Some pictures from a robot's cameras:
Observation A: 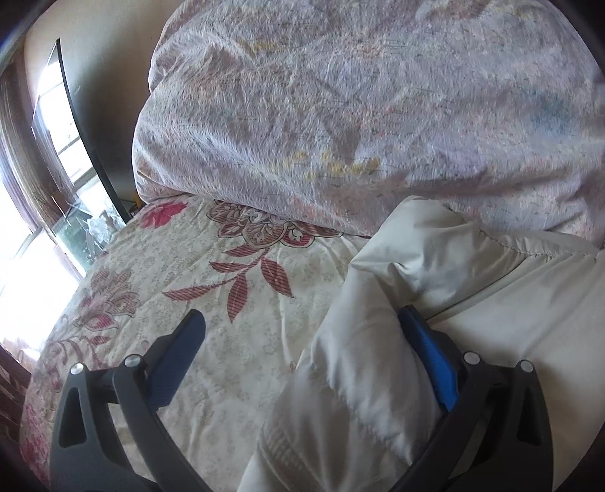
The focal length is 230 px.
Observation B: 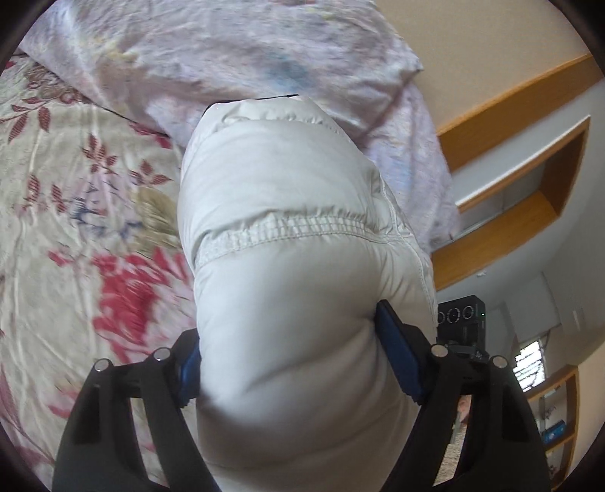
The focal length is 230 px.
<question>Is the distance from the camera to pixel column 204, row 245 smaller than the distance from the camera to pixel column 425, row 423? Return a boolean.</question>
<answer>False</answer>
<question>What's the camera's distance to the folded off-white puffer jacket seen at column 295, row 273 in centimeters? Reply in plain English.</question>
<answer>The folded off-white puffer jacket seen at column 295, row 273 appears at a camera distance of 8.4 cm.</answer>
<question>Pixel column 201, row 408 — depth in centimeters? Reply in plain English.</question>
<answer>In this image, the depth of pixel column 201, row 408 is roughly 6.8 cm.</answer>
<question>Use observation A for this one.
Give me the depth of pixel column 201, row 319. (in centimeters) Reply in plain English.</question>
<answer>The camera is separated from pixel column 201, row 319 by 10.6 cm.</answer>
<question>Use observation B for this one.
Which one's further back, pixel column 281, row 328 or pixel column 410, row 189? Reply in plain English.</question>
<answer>From the camera's viewpoint, the farther of pixel column 281, row 328 and pixel column 410, row 189 is pixel column 410, row 189.</answer>
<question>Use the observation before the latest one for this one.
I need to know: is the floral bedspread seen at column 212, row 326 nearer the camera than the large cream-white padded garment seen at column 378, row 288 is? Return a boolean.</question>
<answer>False</answer>
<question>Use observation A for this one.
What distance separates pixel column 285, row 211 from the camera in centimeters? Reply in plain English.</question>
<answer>In camera coordinates, pixel column 285, row 211 has a depth of 19.5 cm.</answer>
